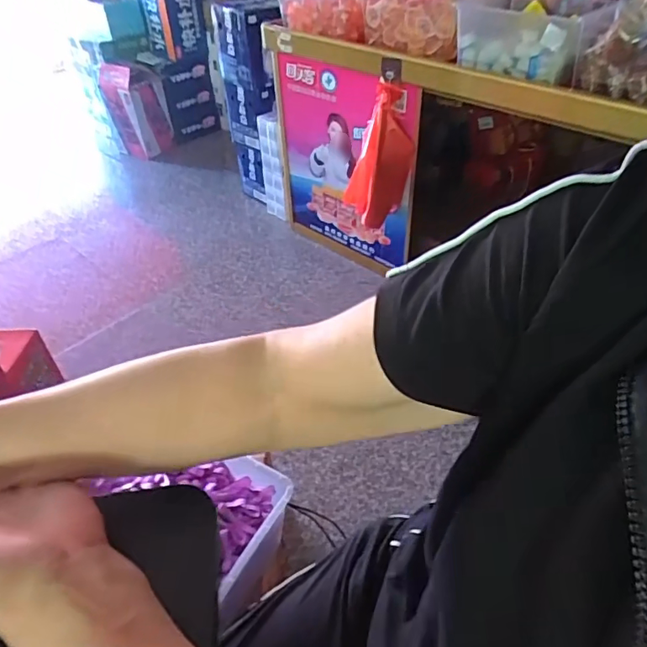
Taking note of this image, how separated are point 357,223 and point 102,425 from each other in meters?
1.537

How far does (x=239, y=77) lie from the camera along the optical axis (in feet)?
6.171

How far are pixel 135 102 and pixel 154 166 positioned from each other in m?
0.325

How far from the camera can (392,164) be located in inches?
59.55

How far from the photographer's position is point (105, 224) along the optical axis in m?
2.191

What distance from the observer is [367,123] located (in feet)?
5.027

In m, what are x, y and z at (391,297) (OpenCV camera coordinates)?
(0.038, -0.015, 0.273)

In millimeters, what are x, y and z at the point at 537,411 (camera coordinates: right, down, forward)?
(94, 38, 218)

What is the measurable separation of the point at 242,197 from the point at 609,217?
91.11 inches

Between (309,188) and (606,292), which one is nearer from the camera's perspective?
(606,292)

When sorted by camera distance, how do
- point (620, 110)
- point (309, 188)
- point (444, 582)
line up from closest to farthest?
1. point (444, 582)
2. point (620, 110)
3. point (309, 188)

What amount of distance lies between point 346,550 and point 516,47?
1185 mm

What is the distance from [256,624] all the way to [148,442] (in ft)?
0.931

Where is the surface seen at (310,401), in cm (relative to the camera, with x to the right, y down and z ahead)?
(-0.8, 4.8, 31.7)

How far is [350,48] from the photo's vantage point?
1.419 metres

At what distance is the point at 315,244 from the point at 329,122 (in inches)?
20.53

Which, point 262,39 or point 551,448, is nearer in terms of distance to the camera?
point 551,448

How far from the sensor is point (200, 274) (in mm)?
1878

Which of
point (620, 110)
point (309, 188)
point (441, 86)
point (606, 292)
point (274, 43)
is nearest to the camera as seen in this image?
point (606, 292)

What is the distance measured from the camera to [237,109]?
80.26 inches

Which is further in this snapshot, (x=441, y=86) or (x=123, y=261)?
(x=123, y=261)

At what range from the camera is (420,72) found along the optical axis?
1.260 m

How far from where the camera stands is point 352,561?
1.771ft
